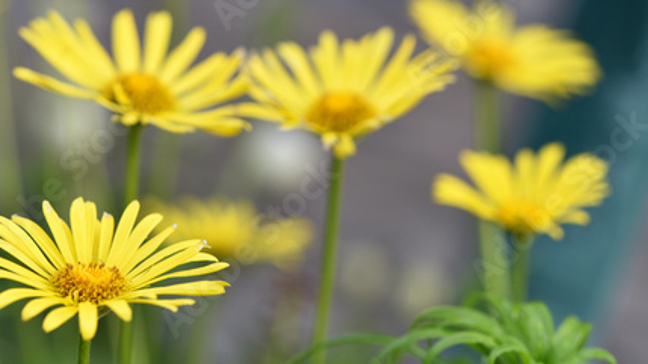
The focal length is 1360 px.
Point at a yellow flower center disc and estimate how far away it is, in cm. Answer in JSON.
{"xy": [89, 283], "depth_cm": 24.4}
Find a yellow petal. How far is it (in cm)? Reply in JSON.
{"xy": [126, 43], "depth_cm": 32.5}
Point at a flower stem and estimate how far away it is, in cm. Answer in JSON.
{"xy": [325, 280], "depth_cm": 29.8}
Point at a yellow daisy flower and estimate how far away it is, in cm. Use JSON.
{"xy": [92, 265], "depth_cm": 24.9}
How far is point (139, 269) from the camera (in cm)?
24.9
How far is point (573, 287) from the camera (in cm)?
39.1
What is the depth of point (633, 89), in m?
0.373
